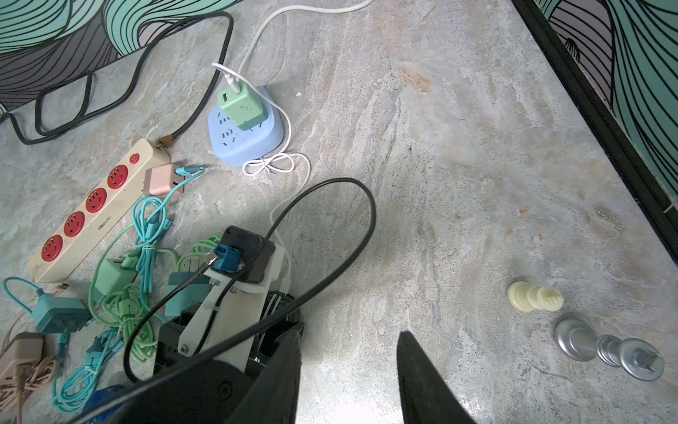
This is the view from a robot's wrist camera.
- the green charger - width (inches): 2
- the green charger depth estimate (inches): 12
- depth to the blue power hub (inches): 13
